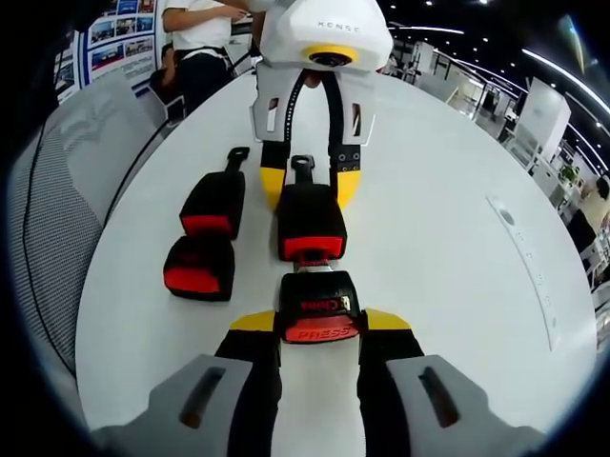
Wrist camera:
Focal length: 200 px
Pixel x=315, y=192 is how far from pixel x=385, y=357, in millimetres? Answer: 140
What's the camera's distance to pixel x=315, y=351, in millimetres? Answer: 118
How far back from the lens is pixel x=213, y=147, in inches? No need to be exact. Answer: 11
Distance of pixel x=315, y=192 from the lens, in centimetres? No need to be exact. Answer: 17
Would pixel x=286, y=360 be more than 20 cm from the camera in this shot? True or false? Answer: false
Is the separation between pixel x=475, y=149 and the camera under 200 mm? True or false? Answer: false
